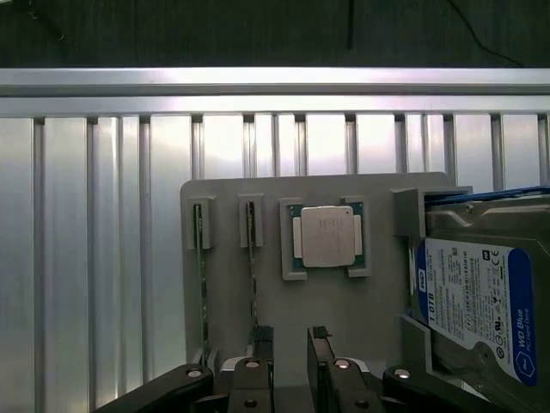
(1) Along the viewing direction, how far away is the surface at (421, 299) in centimeters? Just the number.
Solution: 23.3
(2) What's the straight distance from the blue-labelled hard drive at (472, 301) over to the grey holder tray at (388, 285) in centimeters? Just the number.
Solution: 8.0
(3) How far into the scene is the silver CPU at (326, 237), counting from the camera in centimeters? Just the number.
Solution: 24.1
(4) Which is nearer to the camera, would you say: the blue-labelled hard drive at (472, 301) or the surface at (239, 255)?
Solution: blue-labelled hard drive at (472, 301)
(5) how about the grey holder tray at (388, 285), is it farther than 10 cm from the camera
Solution: yes
(6) Give me the range from the camera to the surface at (547, 136). Measure in centimeters. Just the number.
Solution: 27.6
(7) Quick one: depth of the surface at (210, 29) in centimeters? Just the number.
Solution: 112.2
